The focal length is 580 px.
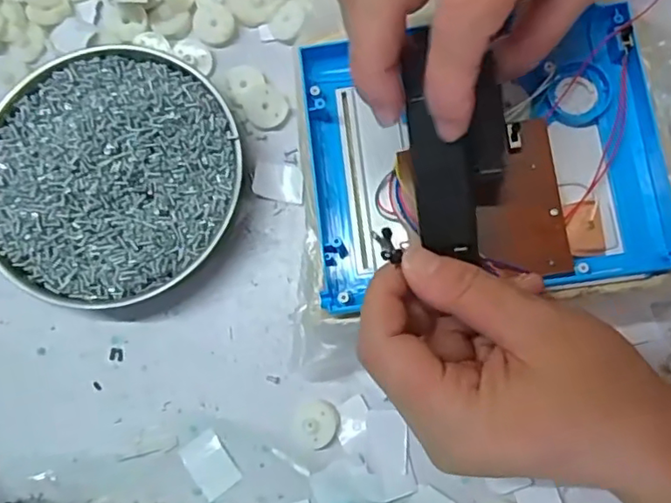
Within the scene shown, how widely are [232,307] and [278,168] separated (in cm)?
7.9

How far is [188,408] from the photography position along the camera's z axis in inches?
12.14

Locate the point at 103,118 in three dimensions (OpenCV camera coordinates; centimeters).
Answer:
(-11.6, -6.8, 30.7)

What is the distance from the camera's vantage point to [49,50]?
34.3 centimetres

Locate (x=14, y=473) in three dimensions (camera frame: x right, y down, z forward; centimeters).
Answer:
(-15.7, 10.9, 31.0)

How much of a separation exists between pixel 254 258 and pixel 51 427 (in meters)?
0.13

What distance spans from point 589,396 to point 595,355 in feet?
0.05

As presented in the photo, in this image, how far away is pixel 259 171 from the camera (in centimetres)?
32.4

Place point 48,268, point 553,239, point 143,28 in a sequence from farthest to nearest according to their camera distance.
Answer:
point 143,28 → point 48,268 → point 553,239

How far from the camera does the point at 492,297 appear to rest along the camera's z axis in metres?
0.20

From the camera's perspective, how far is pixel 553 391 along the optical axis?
0.633ft

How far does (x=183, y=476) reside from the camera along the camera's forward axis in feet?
0.99

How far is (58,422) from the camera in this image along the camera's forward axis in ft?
1.03

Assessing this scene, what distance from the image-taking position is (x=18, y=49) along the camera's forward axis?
35.1 cm

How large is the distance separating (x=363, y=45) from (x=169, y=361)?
0.19m

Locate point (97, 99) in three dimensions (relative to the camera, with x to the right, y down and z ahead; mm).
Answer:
(-121, -79, 312)

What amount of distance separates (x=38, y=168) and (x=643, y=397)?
29.6 cm

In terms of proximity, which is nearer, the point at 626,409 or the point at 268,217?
the point at 626,409

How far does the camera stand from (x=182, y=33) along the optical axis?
343mm

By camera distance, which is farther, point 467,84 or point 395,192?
point 395,192

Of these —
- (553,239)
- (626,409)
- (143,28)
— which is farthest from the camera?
(143,28)

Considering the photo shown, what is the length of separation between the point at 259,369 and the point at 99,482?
0.09 metres
